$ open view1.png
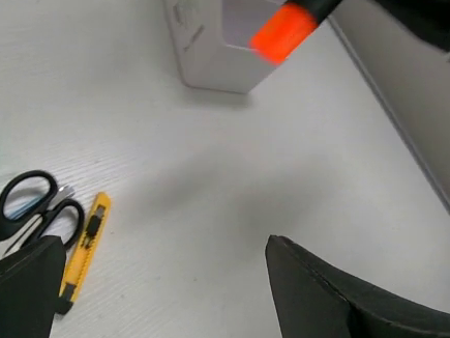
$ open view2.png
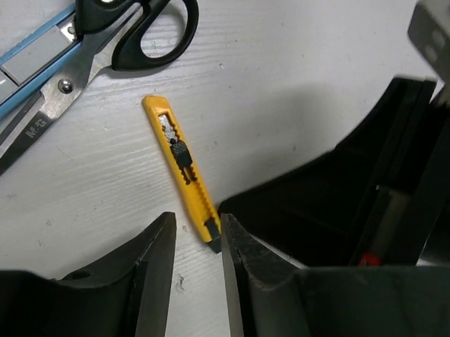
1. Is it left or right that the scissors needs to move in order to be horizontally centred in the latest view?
right
